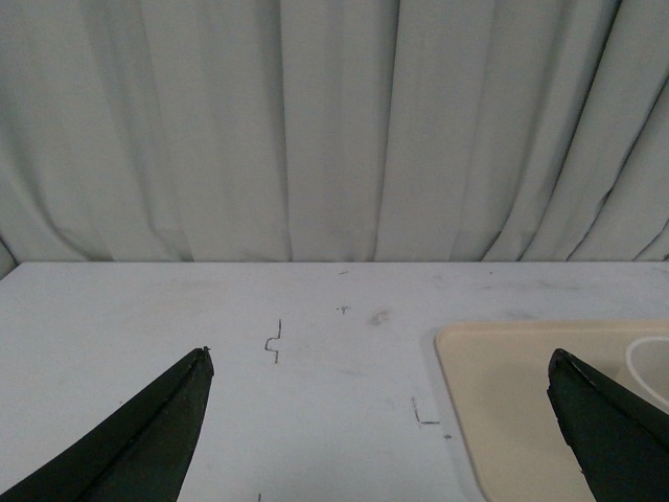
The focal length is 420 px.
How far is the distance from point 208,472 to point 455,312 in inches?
12.82

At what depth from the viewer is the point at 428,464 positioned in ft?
1.114

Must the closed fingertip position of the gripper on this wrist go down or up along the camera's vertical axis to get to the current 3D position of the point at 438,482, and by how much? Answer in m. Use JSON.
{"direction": "down", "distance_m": 0.156}

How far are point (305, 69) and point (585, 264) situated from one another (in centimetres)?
48.6

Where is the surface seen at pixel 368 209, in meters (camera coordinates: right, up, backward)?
(0.044, 0.061, -0.538)

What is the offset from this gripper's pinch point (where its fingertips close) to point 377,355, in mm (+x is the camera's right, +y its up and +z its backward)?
(38, -84, -347)

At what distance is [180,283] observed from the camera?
0.561 meters

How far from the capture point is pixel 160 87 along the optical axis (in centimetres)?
44.0

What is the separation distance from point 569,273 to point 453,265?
6.41 inches

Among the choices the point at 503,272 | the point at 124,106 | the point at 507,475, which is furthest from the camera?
the point at 503,272

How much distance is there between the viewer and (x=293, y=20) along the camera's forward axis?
1.329 ft

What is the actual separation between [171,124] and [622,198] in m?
0.560

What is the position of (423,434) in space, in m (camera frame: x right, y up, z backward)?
(0.079, -0.156, -0.365)

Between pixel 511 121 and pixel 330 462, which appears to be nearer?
pixel 330 462

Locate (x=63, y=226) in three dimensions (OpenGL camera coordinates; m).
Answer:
(-0.368, 0.042, -0.561)

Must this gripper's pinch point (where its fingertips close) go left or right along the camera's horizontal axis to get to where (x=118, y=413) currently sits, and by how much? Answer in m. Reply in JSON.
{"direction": "left", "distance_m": 0.048}

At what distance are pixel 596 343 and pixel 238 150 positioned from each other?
46.3 cm

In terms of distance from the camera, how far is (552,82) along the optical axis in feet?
1.477

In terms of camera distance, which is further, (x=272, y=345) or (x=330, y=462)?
(x=272, y=345)

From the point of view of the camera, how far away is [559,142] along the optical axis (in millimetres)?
495

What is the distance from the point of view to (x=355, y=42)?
41.9cm

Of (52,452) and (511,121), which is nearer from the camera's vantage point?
(52,452)

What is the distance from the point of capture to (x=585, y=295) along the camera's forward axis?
54.3 centimetres

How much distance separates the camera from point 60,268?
1.956 ft

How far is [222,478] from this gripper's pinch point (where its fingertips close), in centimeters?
29.4

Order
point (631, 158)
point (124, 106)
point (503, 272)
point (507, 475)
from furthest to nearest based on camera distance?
point (503, 272) > point (631, 158) > point (124, 106) > point (507, 475)

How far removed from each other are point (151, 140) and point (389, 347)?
36.3cm
